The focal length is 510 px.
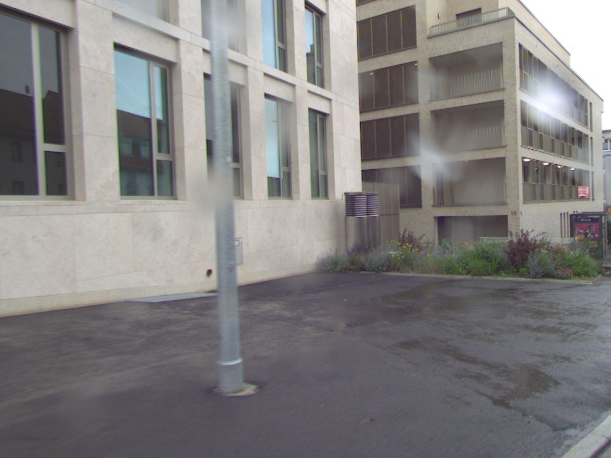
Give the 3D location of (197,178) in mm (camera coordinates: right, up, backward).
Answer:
(-2675, 1205, -12799)

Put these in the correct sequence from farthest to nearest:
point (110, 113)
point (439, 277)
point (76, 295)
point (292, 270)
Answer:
point (292, 270) → point (439, 277) → point (110, 113) → point (76, 295)

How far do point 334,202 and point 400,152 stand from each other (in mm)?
11329

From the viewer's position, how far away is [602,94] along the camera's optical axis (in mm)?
44860

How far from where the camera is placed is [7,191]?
9.13 m

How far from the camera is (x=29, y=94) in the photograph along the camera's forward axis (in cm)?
946

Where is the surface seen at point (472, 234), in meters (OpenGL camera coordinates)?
(10.01, -0.34, -29.78)

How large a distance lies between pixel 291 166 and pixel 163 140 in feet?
18.4

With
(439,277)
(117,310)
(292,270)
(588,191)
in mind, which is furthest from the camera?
(588,191)

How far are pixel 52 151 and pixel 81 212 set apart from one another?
1204 millimetres

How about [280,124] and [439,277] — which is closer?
[439,277]

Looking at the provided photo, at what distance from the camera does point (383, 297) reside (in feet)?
36.6

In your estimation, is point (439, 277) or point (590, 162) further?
point (590, 162)

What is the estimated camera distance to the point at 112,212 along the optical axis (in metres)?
10.6

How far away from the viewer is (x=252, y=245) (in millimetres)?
14820

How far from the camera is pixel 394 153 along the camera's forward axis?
29763mm

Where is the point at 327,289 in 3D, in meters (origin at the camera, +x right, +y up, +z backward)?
(0.57, -1.42, -12.59)

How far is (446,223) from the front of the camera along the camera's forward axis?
30604 mm

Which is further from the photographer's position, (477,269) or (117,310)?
(477,269)

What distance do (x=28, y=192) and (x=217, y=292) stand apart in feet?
15.0

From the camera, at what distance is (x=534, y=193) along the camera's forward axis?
88.7 ft

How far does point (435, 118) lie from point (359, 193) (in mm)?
14215

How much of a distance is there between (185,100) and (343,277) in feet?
21.8
